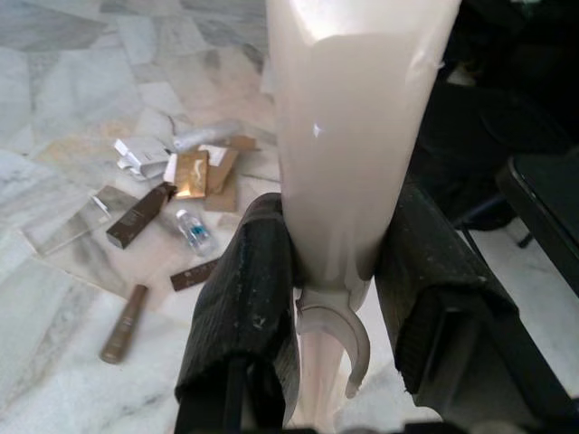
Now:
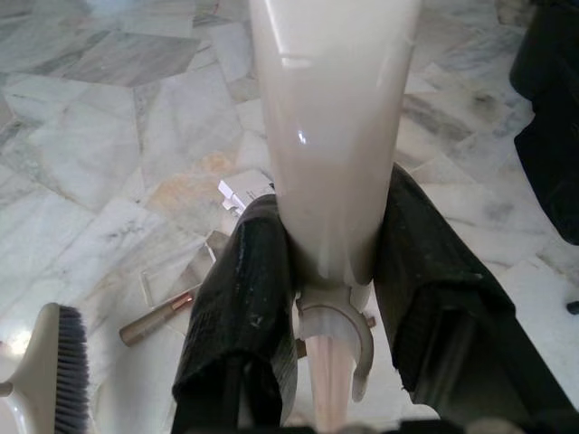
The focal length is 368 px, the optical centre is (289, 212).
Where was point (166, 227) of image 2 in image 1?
[55, 179]
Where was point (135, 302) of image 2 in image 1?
[13, 243]
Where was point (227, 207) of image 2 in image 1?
[122, 166]
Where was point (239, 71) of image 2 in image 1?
[144, 57]
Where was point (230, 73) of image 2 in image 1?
[134, 57]
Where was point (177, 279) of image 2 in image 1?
[63, 225]
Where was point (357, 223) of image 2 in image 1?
moved
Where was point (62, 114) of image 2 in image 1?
out of view
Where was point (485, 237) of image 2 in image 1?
hidden
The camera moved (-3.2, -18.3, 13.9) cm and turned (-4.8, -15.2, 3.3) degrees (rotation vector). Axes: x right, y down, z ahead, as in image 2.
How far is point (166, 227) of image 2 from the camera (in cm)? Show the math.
Same point in image 1: (55, 179)
Lens distortion: small
Corrected for the turn = (55, 179) rotated by (4.8, 15.2, -3.3) degrees = (171, 163)
Shift in y = 163 - 227 = -64 px
Pixels from centre = 163 - 212 = -49 px
Depth = (focal length * move down - pixels from centre * move ahead) / shift = (368 * (-18.3) - (-49) * 13.9) / (-64) = (-6734.4 - (-681.1)) / (-64) = -6053.3 / (-64) = 94.6 cm
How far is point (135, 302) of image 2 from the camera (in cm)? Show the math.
Same point in image 1: (13, 243)
Lens distortion: small
Corrected for the turn = (13, 243) rotated by (4.8, 15.2, -3.3) degrees = (145, 221)
Shift in y = 221 - 302 = -81 px
Pixels from centre = 221 - 212 = 9 px
Depth = (focal length * move down - pixels from centre * move ahead) / shift = (368 * (-18.3) - 9 * 13.9) / (-81) = (-6734.4 - 125.1) / (-81) = -6859.5 / (-81) = 84.7 cm
